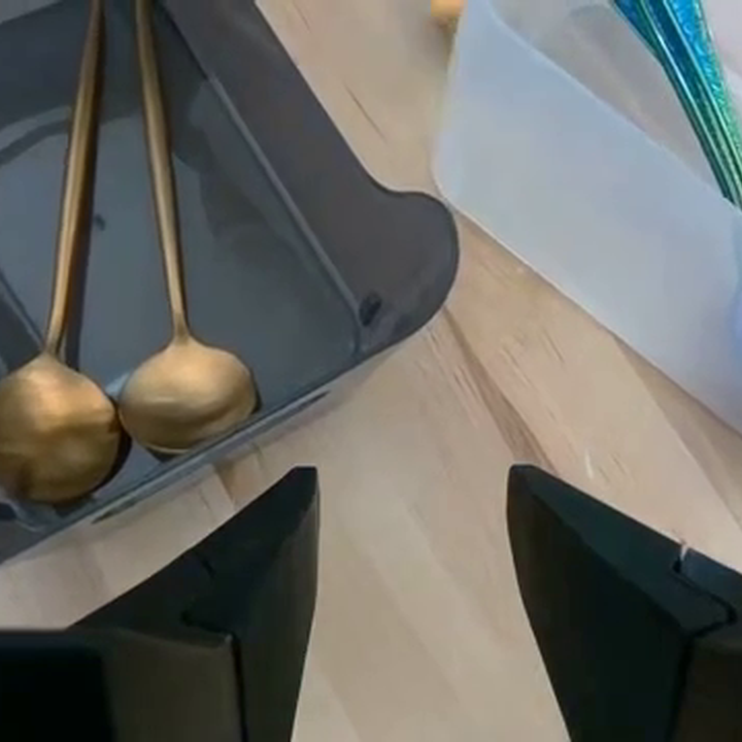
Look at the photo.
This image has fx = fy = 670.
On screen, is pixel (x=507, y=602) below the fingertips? Yes.
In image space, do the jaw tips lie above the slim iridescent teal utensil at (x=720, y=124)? No.
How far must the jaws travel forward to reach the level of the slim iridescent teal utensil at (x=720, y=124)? Roughly 15.2 cm.
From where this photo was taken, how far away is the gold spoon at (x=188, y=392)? Roughly 18.6 cm.
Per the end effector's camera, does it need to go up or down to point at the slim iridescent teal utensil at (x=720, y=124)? Up.
